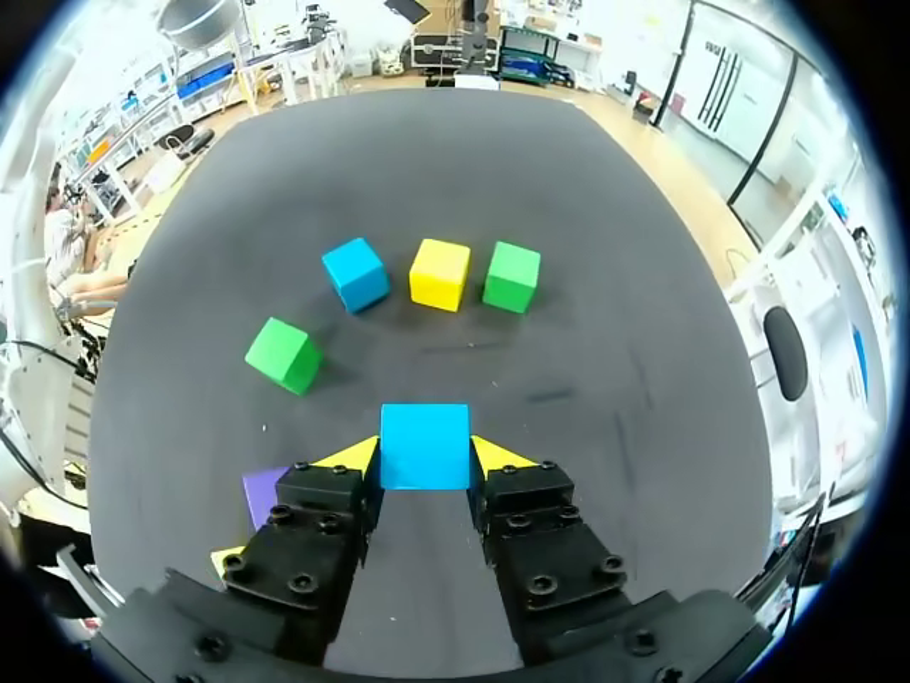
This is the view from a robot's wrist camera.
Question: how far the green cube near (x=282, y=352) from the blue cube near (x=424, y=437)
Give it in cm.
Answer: 9.5 cm

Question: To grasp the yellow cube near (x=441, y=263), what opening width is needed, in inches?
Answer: 1.3 in

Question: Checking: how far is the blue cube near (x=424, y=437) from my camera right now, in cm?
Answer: 9.7 cm

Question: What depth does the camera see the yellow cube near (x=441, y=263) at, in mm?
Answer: 174 mm

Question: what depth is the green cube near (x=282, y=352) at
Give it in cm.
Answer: 14.5 cm

